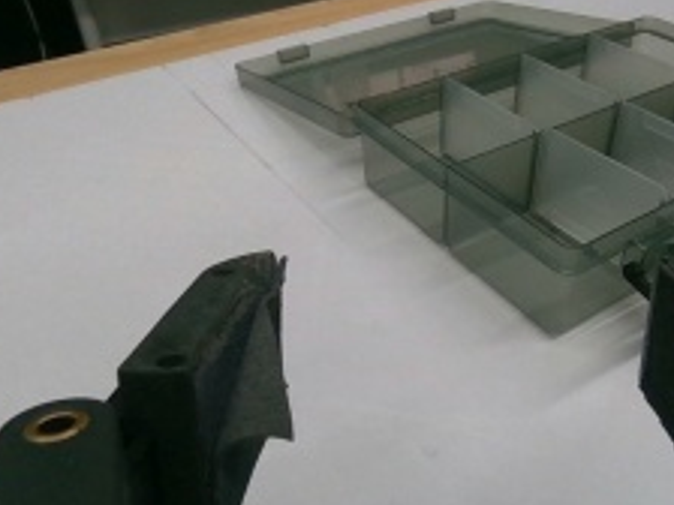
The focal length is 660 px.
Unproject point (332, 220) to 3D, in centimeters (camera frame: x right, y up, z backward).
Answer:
(-0.1, 1.4, -29.1)

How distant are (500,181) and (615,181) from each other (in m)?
0.044

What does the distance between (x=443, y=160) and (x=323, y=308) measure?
71 mm

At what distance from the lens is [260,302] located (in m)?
0.093

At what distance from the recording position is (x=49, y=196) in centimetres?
31.9

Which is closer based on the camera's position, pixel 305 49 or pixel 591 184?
pixel 591 184

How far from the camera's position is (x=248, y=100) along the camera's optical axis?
38.8 cm

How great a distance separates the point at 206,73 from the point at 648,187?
11.38 inches

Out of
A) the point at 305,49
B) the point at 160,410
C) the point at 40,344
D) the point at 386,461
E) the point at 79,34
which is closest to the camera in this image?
the point at 160,410

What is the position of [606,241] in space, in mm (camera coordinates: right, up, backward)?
(87, 3, -203)

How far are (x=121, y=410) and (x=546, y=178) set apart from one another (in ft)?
0.740

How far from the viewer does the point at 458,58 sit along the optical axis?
1.363ft

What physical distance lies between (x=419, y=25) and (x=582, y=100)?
0.193m

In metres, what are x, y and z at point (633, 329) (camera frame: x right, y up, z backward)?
(0.108, -0.028, -0.227)

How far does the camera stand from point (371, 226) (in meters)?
0.285

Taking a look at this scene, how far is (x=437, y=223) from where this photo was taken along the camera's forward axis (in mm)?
267

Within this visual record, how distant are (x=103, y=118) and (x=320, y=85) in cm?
12.3

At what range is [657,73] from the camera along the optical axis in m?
0.308

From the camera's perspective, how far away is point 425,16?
462 millimetres

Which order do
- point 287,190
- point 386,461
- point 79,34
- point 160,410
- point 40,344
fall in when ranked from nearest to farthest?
point 160,410 → point 386,461 → point 40,344 → point 287,190 → point 79,34

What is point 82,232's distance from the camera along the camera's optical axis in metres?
0.294

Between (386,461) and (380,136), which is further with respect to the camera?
(380,136)

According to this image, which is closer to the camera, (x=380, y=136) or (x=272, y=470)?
(x=272, y=470)
